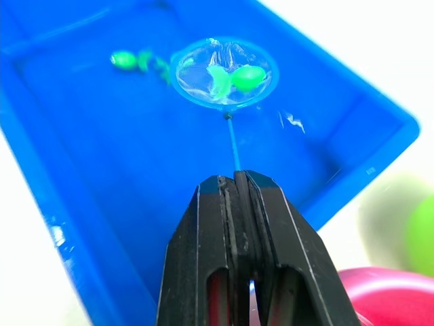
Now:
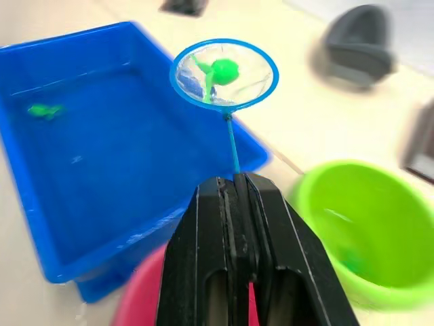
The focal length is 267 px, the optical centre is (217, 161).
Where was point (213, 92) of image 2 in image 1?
moved
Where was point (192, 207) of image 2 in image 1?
on the gripper
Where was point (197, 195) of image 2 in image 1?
on the gripper
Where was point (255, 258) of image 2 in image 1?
on the gripper
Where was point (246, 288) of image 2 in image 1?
on the gripper
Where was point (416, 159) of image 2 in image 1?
out of view
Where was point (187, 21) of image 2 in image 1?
out of view
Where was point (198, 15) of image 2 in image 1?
out of view
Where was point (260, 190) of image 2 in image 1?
on the gripper
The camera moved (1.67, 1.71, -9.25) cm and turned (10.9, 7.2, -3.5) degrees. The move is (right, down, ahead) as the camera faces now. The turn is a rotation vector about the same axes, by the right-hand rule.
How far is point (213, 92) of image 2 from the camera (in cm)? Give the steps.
Match in image 1: it moved, so can't triangulate
Depth ≈ 18.4 cm
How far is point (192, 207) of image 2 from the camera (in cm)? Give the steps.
Match in image 1: it moves with the camera, so can't triangulate
Depth ≈ 7.0 cm
